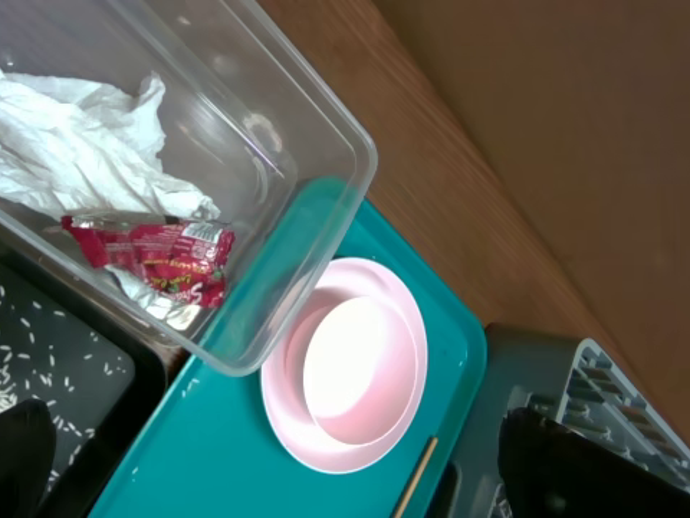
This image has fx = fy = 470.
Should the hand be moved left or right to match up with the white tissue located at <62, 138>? left
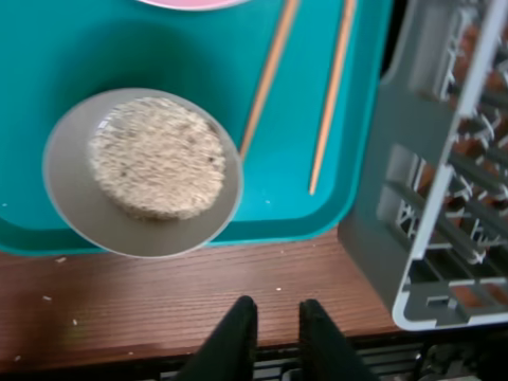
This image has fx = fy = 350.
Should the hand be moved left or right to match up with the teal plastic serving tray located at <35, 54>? left
